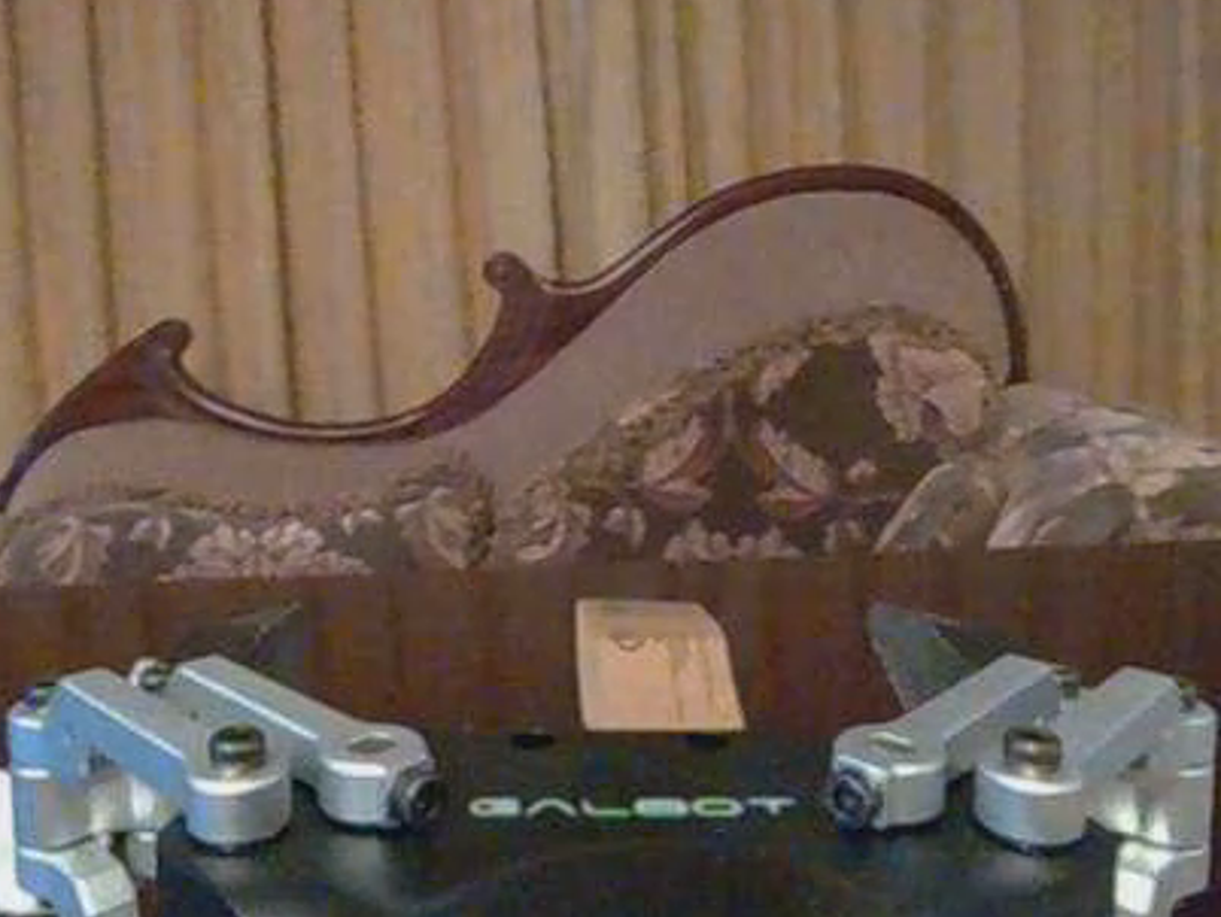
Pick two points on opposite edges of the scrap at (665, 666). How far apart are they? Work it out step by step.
Real span ≈ 6.5 cm
Edges: (575, 666), (733, 666)
Span in pixels = 733 − 575 = 158 px
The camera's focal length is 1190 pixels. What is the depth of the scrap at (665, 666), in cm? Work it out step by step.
Distance from the camera = focal length × real span ÷ span in pixels = 1190 × 6.5 ÷ 158 = 49.0 cm
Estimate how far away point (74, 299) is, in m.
2.475
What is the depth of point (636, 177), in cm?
237.4
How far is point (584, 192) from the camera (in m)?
2.401
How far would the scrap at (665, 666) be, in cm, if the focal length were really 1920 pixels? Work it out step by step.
Distance from the camera = focal length × real span ÷ span in pixels = 1920 × 6.5 ÷ 158 = 79.0 cm
